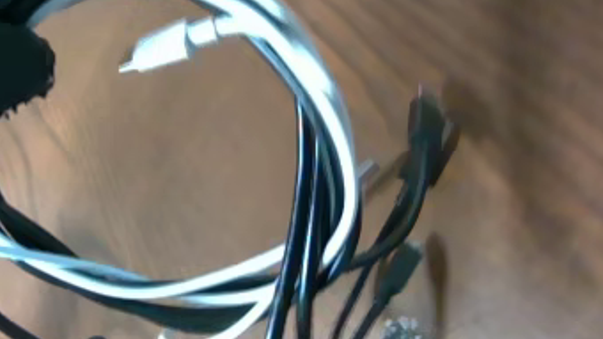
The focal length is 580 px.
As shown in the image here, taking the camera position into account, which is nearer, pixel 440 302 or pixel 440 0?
pixel 440 302

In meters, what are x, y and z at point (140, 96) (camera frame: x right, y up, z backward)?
(-0.128, 0.058, -0.447)

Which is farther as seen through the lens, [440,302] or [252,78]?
[252,78]

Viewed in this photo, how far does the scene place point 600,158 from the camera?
22.8 centimetres

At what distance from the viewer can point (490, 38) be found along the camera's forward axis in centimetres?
27.3

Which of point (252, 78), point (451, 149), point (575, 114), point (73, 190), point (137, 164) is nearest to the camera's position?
point (575, 114)

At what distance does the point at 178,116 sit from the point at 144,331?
5.92 inches

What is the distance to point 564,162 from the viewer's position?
0.772ft

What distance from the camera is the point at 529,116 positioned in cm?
24.9

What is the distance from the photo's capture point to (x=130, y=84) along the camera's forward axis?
18.23 inches

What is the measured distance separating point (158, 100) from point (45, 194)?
6.34 inches

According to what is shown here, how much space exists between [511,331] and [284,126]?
165 mm

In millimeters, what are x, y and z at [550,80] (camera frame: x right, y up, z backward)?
(101, 36, -249)

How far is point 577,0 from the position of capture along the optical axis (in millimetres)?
253

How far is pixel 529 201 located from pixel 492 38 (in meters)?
0.079

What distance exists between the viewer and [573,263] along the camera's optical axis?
22.1 centimetres

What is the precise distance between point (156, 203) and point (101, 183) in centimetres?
8.0

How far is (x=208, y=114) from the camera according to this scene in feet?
1.262

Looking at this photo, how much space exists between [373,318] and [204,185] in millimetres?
152

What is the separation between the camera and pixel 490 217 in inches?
9.69

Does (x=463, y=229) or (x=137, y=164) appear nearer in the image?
(x=463, y=229)

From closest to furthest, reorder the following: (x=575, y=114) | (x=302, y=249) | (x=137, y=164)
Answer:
(x=302, y=249) < (x=575, y=114) < (x=137, y=164)

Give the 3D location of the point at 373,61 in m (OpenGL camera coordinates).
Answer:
(0.037, 0.057, -0.311)
